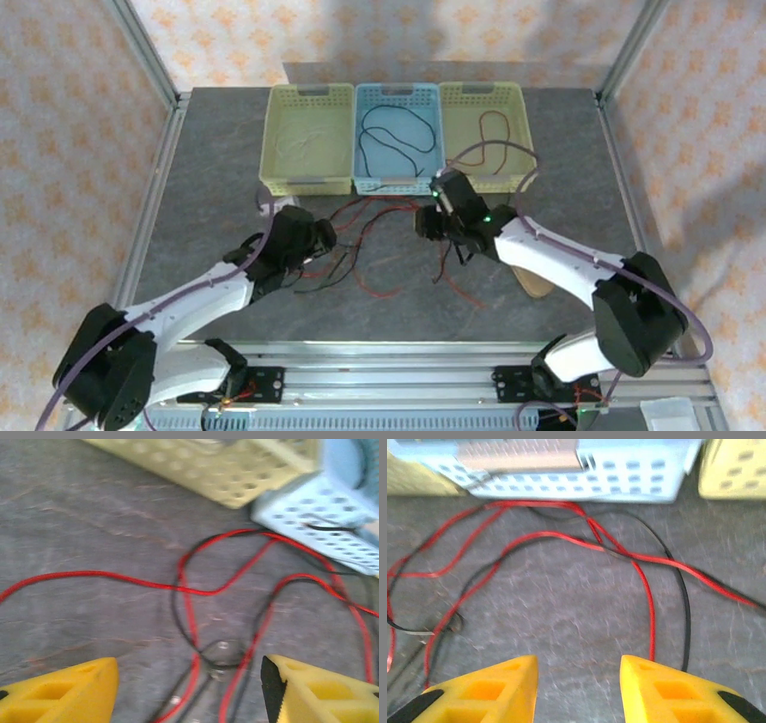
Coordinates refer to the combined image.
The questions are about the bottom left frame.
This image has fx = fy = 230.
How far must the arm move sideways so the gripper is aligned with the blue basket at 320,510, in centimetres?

10.7 cm right

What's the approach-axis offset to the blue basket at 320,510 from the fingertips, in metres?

0.130 m

